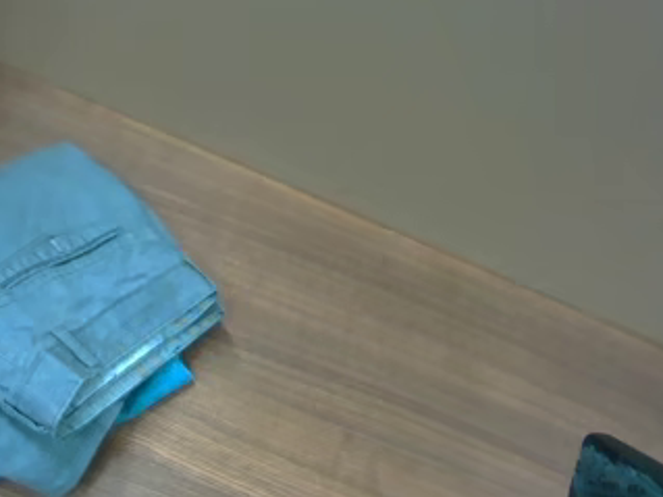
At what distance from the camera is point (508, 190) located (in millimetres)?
756

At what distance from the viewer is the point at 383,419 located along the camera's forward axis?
673mm

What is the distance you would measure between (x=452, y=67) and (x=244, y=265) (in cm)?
29.1

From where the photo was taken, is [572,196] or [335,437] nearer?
[335,437]

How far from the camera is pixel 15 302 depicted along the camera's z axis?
19.89 inches

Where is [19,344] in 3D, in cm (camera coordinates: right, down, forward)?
(-23.4, 7.2, 48.4)

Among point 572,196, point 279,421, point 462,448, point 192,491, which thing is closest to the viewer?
point 192,491

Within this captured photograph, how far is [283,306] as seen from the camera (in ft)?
2.332

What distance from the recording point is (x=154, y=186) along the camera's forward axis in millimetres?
749

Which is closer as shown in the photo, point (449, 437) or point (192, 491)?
point (192, 491)

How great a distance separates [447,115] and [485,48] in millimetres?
82

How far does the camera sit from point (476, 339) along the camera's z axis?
0.776 metres

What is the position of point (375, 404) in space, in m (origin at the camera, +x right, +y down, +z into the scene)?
(0.040, 0.153, 0.679)

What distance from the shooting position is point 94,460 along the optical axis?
1.800 ft

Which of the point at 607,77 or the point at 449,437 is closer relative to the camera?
the point at 607,77

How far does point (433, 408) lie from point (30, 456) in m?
0.391

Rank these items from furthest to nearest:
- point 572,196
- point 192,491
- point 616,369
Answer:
point 616,369 → point 572,196 → point 192,491

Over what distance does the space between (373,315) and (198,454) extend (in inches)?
9.91

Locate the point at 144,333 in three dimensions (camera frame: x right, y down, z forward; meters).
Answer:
(-0.157, 0.071, 0.553)

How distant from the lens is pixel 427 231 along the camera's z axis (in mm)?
829

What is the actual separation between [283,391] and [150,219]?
209 mm

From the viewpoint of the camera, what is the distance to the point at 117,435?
1.860 ft

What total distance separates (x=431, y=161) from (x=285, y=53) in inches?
7.74
